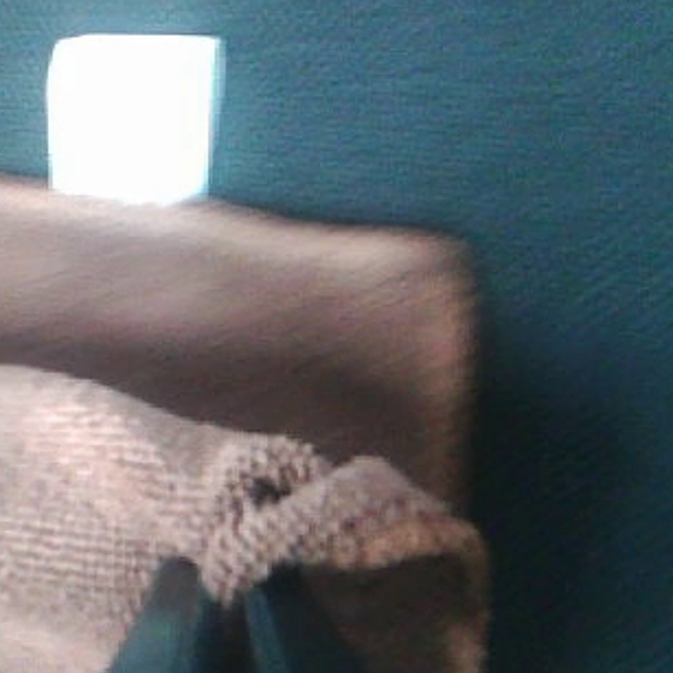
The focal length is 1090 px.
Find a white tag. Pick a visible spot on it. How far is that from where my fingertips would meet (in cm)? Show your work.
Where the fingertips would meet: at (217, 641), depth ≈ 12.0 cm
White tag: at (137, 115), depth ≈ 14.6 cm
Ahead = object depth - fingertip depth = 14.6 - 12.0 = 2.6 cm
Right of the fingertips ≈ -1.1 cm
Down from the fingertips ≈ -6.4 cm
Total distance = √(ahead² + right² + down²) = √(2.6² + (-1.1)² + (-6.4)²) = 7.0 cm
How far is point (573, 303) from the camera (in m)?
0.124
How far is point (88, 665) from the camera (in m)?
0.144
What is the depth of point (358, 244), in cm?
13.7
